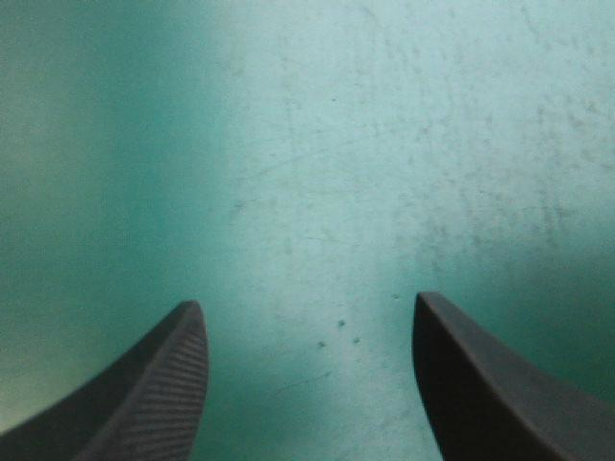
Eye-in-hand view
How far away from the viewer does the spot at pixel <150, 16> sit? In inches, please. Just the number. 11
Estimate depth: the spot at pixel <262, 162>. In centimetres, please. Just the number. 26
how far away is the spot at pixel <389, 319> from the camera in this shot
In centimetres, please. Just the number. 24
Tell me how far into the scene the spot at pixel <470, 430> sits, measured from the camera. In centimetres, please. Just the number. 9
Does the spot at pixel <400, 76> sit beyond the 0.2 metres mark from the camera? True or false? True.
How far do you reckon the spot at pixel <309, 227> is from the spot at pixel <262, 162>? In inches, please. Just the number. 2
